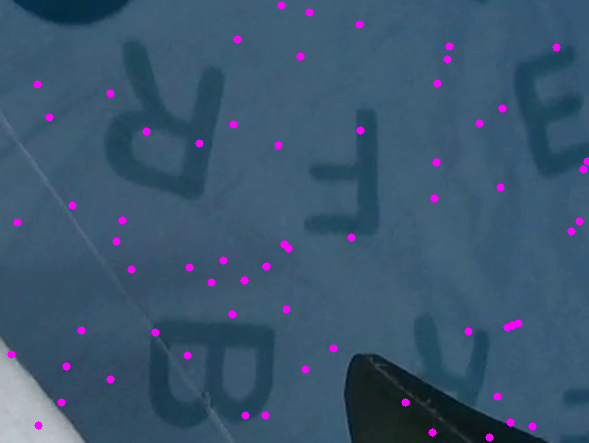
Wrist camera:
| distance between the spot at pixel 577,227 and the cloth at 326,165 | 5.6 inches |
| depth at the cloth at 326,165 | 12.7 inches |
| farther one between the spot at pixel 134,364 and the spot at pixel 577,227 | the spot at pixel 577,227 |
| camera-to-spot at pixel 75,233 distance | 10.8 inches |
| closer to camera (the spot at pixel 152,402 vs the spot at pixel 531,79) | the spot at pixel 152,402 |
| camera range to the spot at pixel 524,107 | 14.6 inches |
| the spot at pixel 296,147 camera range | 12.5 inches |
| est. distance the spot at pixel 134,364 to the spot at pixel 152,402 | 0.7 inches |
